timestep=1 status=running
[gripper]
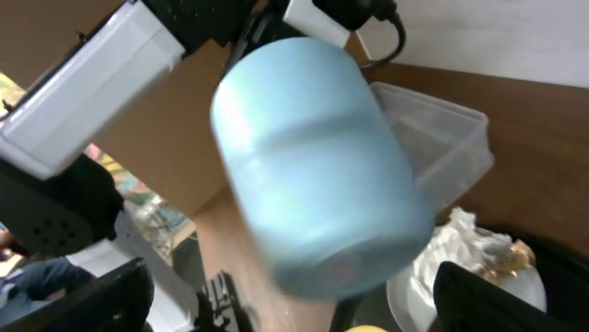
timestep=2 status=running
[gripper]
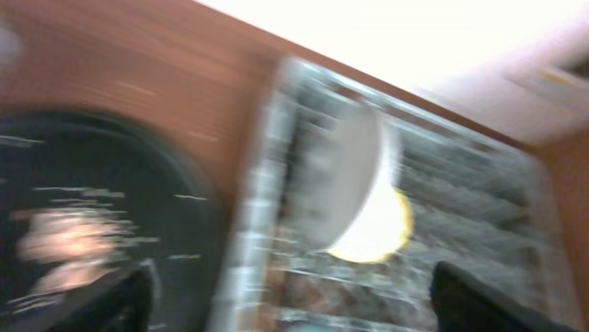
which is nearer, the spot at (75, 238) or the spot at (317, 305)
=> the spot at (75, 238)
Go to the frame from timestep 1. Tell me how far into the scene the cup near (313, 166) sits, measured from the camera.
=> 0.116 meters
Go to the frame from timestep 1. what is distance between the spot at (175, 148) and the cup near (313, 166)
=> 0.802 meters
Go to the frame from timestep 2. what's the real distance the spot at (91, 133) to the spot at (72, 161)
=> 0.042 meters
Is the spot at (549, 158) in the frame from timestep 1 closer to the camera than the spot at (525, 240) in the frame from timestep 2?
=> yes
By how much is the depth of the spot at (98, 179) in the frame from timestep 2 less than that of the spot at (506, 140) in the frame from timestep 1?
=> 0.170 meters
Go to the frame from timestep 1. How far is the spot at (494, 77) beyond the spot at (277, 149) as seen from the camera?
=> 0.522 meters
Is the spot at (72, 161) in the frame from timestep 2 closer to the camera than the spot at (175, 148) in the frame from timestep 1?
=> yes
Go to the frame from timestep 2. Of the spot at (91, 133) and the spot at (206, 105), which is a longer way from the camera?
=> the spot at (206, 105)
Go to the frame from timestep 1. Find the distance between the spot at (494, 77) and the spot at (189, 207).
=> 0.887 meters
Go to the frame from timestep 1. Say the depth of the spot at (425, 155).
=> 0.602 meters
